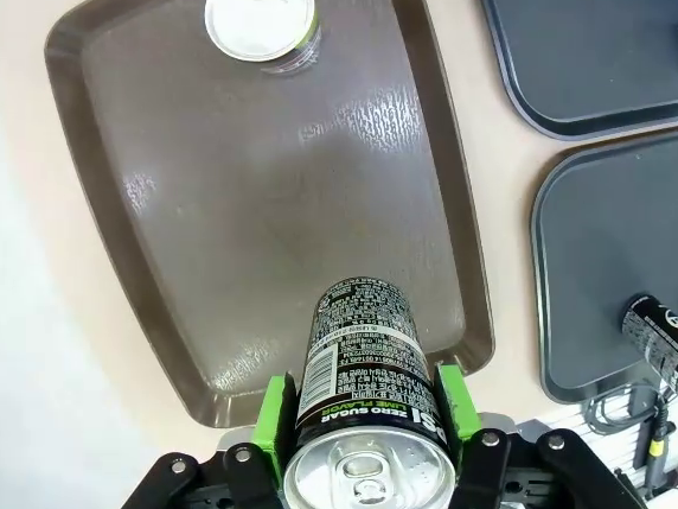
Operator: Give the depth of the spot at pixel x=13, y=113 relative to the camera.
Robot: about 30 centimetres
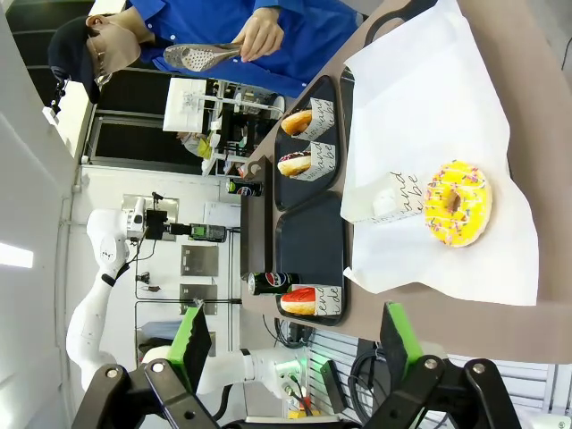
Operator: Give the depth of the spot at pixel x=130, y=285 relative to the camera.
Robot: about 381 centimetres
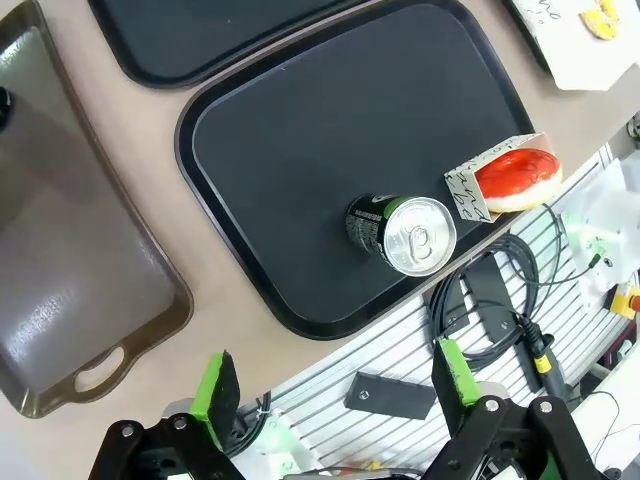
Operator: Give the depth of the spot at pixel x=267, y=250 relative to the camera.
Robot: about 33 centimetres
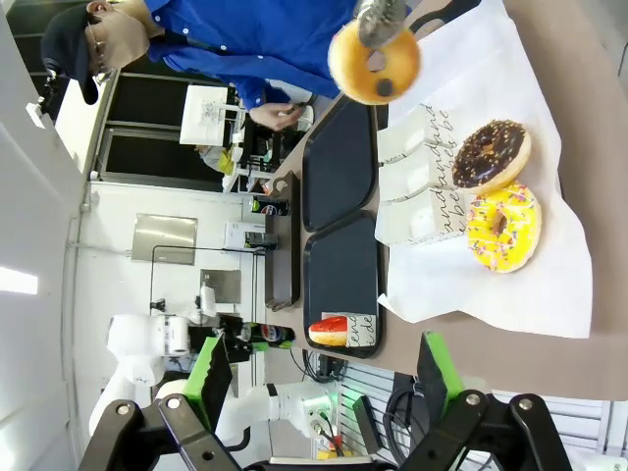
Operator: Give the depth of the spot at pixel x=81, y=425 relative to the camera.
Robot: about 321 centimetres
